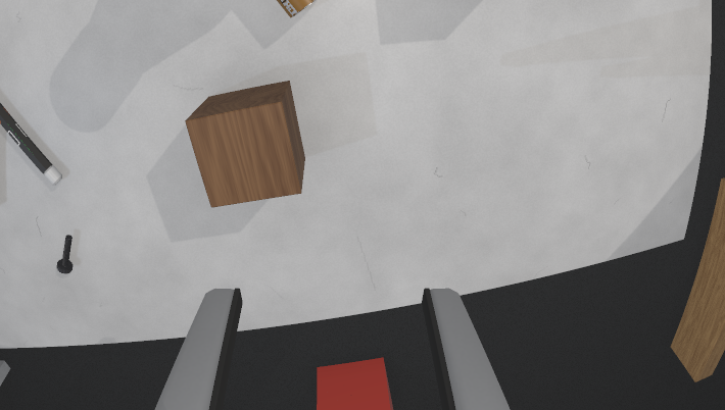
Operator: Depth of point column 2, row 113 from the viewer in cm?
Robot: 16.4cm
Operator: From where this photo was taken, how far away is the bolt located at column 65, row 260 in cm?
Robot: 20.5cm
Operator: Is it point column 565, row 259 or the cube located at column 248, row 145 that's farther from the camera?
Robot: Point column 565, row 259
Operator: closer to camera: point column 40, row 377 or the pencil located at column 10, row 124?
Robot: The pencil located at column 10, row 124
Operator: What's the as-the-crow-flies distance from the cube located at column 248, row 145 to the pencil located at column 10, row 124 in cm?
Robot: 13.3cm
Operator: Is it point column 585, row 318 or point column 665, row 110 that's closer to the camera?
Robot: Point column 665, row 110
